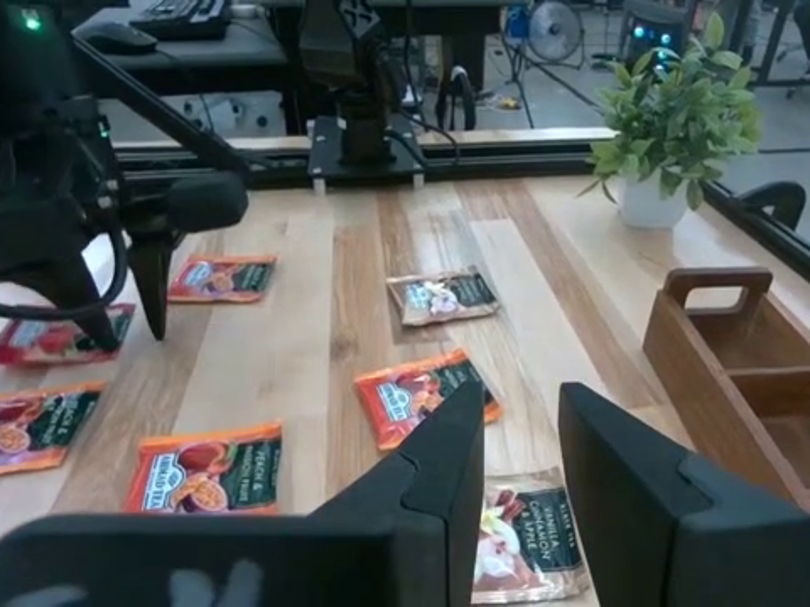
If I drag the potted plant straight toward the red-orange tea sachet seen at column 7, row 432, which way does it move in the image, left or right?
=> left
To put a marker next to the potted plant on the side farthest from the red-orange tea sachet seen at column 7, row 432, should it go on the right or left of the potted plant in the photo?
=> right
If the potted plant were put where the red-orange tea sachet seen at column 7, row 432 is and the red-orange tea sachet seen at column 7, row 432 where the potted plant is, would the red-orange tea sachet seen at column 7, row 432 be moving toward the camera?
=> no
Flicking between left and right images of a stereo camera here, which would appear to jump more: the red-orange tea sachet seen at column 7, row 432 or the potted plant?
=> the red-orange tea sachet
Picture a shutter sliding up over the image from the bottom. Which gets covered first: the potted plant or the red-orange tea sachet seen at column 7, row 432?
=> the red-orange tea sachet
